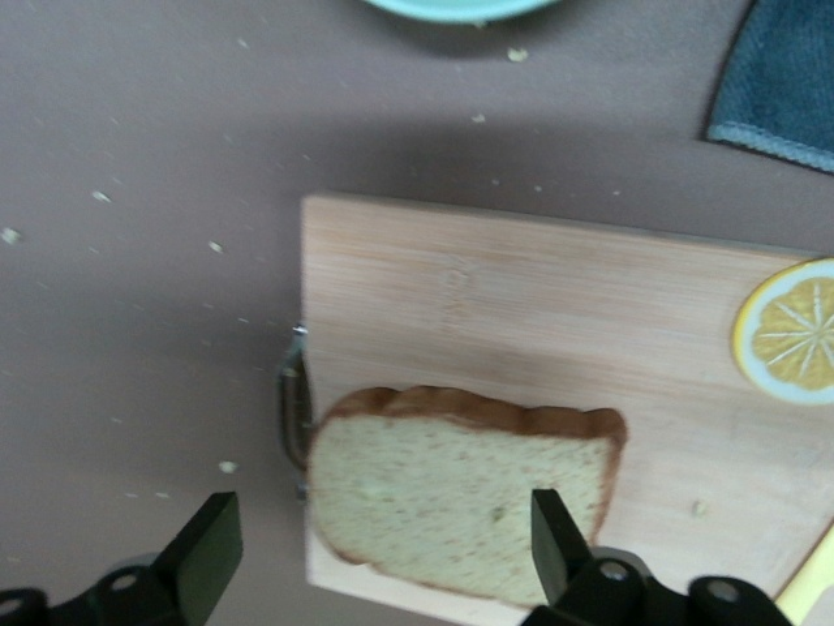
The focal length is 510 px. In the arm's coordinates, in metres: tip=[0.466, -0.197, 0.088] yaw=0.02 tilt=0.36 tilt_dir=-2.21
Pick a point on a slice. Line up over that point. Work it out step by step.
Slice: at (424, 475)
Going straight down, the gripper lands at: (434, 375)
Error right in the picture ≈ -0.002 m
Error up in the picture ≈ -0.045 m
Picture right, in the arm's axes = (cos(yaw), sin(yaw)) = (cos(0.02), sin(0.02)) = (1.000, 0.020)
Picture up, in the arm's axes = (-sin(yaw), cos(yaw)) = (-0.020, 1.000)
Move = error right × picture right + error up × picture up = -0.002 × (1.000, 0.020) + (-0.045) × (-0.020, 1.000) = (-0.001, -0.045) m
New position = tip + move = (0.466, -0.197) + (-0.001, -0.045) = (0.465, -0.242) m
Distance to move = √((-0.001)² + (-0.045)²) = 0.045 m
Lined up to begin with (within 0.02 m)? 0.045 ≥ 0.02, so no
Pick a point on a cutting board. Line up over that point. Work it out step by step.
Cutting board: at (523, 309)
Going straight down, the gripper lands at: (434, 375)
Error right in the picture ≈ 0.038 m
Error up in the picture ≈ 0.037 m
Picture right, in the arm's axes = (cos(yaw), sin(yaw)) = (cos(0.02), sin(0.02)) = (1.000, 0.020)
Picture up, in the arm's axes = (-sin(yaw), cos(yaw)) = (-0.020, 1.000)
Move = error right × picture right + error up × picture up = 0.038 × (1.000, 0.020) + 0.037 × (-0.020, 1.000) = (0.037, 0.038) m
New position = tip + move = (0.466, -0.197) + (0.037, 0.038) = (0.503, -0.159) m
Distance to move = √(0.037² + 0.038²) = 0.053 m
Lined up to begin with (within 0.02 m)? 0.053 ≥ 0.02, so no
